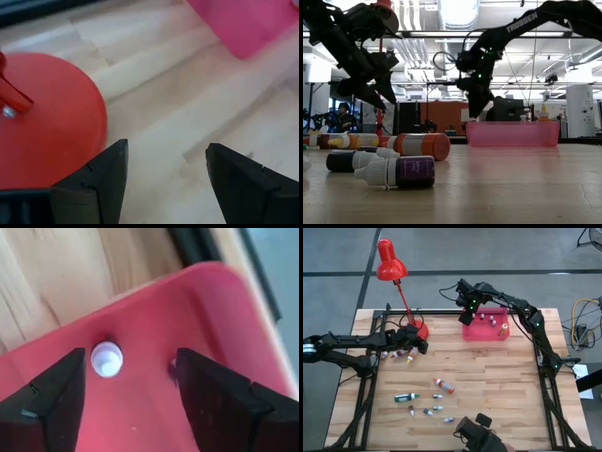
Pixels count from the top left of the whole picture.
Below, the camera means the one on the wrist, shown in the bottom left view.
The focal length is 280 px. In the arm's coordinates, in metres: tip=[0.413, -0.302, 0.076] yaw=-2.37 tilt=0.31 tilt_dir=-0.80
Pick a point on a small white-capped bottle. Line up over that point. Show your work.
Small white-capped bottle: at (105, 359)
Spot straight below the gripper: (126, 337)
Offset right in the image ≈ -0.013 m
Offset up in the image ≈ -0.005 m
Image right, in the arm's axes = (cos(yaw), sin(yaw)) = (cos(-2.37), sin(-2.37)) = (-0.717, -0.697)
Image up, in the arm's axes = (-sin(yaw), cos(yaw)) = (0.697, -0.717)
Move = offset right × image right + offset up × image up = -0.013 × (-0.717, -0.697) + (-0.005) × (0.697, -0.717) = (0.006, 0.013) m
New position = tip + move = (0.413, -0.302) + (0.006, 0.013) = (0.419, -0.289) m
Length of the move = √(0.006² + 0.013²) = 0.014 m
Lined up already (within 0.02 m)? 0.014 < 0.02, so yes
